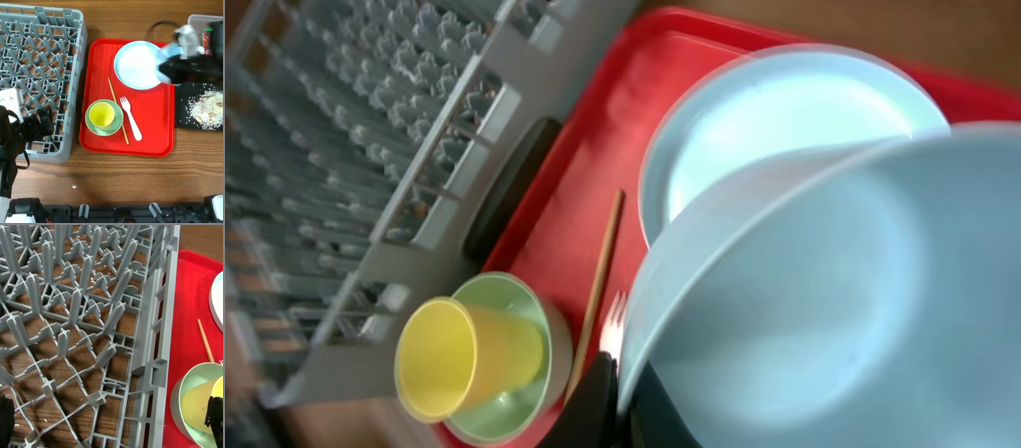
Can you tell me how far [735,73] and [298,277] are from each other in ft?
1.506

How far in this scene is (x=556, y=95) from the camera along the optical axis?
0.348m

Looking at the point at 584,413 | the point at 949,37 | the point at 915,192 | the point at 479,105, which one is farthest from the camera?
the point at 479,105

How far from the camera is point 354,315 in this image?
322 mm

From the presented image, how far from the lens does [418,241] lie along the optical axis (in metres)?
0.328

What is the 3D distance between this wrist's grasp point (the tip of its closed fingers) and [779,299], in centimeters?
6.1

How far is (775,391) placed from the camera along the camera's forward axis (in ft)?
0.426

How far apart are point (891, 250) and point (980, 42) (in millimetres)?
209

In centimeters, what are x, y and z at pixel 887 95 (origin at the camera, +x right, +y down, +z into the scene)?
(15.8, -7.5, 23.5)

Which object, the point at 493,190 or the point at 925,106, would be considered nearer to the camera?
the point at 925,106

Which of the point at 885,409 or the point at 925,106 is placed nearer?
the point at 885,409

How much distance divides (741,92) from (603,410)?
0.263 metres

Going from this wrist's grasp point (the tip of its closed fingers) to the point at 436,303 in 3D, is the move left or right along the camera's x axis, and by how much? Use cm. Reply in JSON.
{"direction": "left", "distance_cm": 12.1}

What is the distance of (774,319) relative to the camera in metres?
0.128

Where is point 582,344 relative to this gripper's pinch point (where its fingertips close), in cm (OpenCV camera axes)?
(-2.8, 5.8, 21.0)

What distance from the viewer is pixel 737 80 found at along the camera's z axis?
279 millimetres

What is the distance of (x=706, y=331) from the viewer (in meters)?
0.128

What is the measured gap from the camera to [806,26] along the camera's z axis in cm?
28.6

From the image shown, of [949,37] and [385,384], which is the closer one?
[949,37]

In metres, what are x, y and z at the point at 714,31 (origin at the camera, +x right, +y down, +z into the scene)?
(0.073, -0.146, 0.308)

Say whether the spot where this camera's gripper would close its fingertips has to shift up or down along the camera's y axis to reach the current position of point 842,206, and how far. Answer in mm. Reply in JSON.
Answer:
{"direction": "up", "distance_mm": 39}

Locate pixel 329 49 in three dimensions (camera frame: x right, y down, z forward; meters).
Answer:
(-0.412, -0.246, 0.567)

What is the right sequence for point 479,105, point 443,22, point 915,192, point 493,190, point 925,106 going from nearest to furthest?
1. point 915,192
2. point 925,106
3. point 479,105
4. point 493,190
5. point 443,22

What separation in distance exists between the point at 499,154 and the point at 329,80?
39.1 cm

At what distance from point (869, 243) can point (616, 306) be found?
0.667 ft

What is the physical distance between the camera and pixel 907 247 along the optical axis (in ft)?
0.391

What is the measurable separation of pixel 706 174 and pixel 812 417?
0.188 meters
